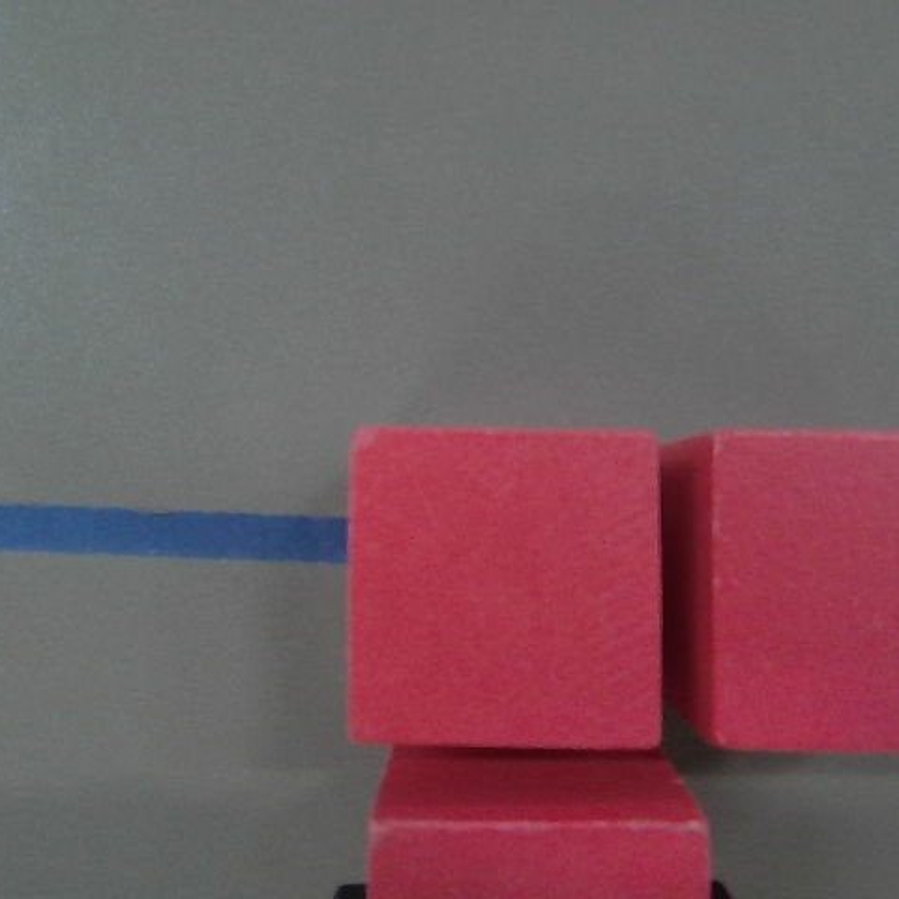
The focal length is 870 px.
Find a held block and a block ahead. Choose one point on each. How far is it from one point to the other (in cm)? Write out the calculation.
Held block: pixel (534, 834), depth ~ 12.7 cm
Block ahead: pixel (506, 585), depth ~ 13.7 cm
Gap in the image plane ~ 3.5 cm
Depth gap = 13.7 - 12.7 = 1.0 cm
Total distance = sqrt(gap in the image plane**2 + depth gap**2) = sqrt(3.5**2 + 1.0**2) = 3.6 cm
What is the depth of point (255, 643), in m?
0.186
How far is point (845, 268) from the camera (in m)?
0.192
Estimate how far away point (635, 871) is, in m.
0.126
